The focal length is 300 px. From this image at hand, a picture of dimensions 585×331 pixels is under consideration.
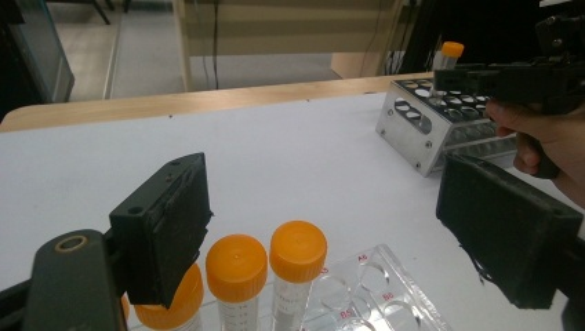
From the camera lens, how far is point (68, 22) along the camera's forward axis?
2.760 meters

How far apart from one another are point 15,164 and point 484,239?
0.386 meters

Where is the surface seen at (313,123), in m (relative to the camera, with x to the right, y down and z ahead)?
(0.030, -0.057, 0.410)

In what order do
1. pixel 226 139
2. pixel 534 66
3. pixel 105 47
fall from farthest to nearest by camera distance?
pixel 105 47, pixel 226 139, pixel 534 66

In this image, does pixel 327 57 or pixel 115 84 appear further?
pixel 327 57

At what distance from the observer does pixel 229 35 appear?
1.456m

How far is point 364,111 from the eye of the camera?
45.4 centimetres

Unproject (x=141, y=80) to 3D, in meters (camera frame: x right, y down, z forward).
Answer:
(-1.004, -0.565, 1.986)

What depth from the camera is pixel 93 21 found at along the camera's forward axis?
2862 millimetres

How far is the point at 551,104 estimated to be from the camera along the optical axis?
0.233 m

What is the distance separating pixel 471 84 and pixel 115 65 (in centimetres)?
242.4

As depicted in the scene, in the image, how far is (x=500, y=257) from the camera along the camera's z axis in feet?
0.243

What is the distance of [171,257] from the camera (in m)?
0.071

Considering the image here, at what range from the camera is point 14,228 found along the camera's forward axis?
0.778 ft

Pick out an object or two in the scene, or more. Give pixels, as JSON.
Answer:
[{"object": "clear tray", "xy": [373, 295]}]

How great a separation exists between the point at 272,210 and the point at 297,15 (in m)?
1.458

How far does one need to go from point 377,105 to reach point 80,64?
2366 mm

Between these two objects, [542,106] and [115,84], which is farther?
[115,84]
